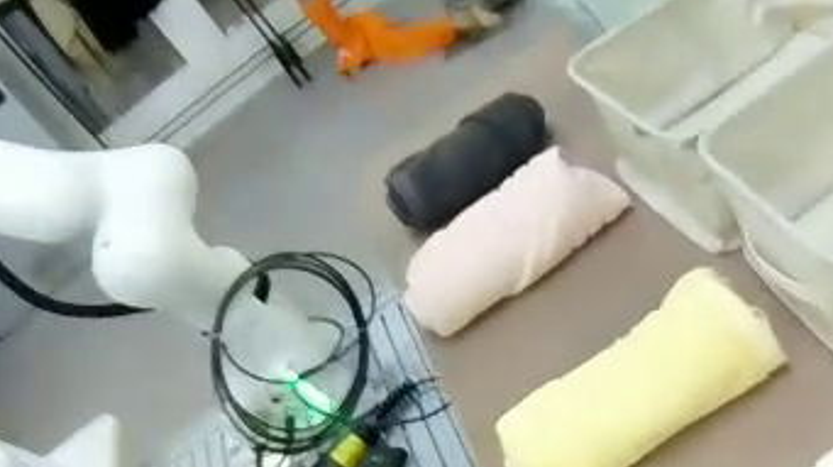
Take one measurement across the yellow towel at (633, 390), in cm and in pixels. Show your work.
Actual size ~ 7.9 cm
Opposite edges: (604, 352), (668, 436)
Apparent size = sqrt((668 - 604)**2 + (436 - 352)**2) = 106 px
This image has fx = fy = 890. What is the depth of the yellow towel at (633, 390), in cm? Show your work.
Depth = focal length * actual size / apparent size = 890 * 7.9 / 106 = 66.3 cm
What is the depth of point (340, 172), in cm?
323.6
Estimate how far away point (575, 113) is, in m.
1.05
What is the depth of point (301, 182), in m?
3.39
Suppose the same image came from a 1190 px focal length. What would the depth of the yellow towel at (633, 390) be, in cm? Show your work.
Depth = focal length * actual size / apparent size = 1190 * 7.9 / 106 = 88.7 cm
